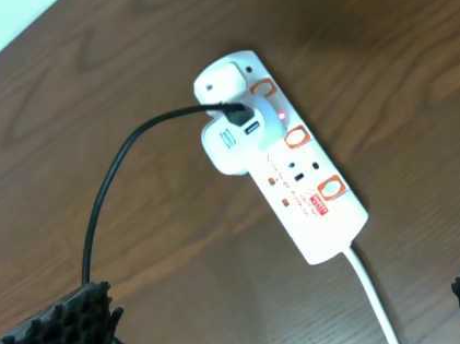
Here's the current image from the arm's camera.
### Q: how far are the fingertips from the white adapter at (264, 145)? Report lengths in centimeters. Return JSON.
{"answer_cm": 20.1}

